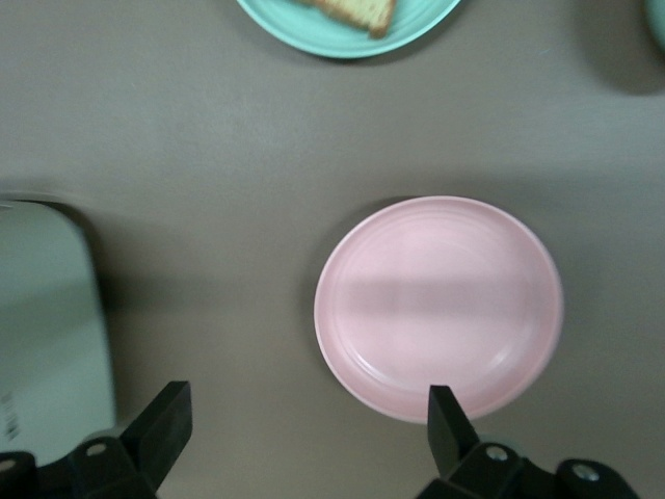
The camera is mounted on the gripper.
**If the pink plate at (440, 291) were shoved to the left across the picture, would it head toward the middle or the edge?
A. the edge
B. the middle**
B. the middle

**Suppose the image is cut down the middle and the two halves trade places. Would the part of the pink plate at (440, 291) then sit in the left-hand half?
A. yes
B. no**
A. yes

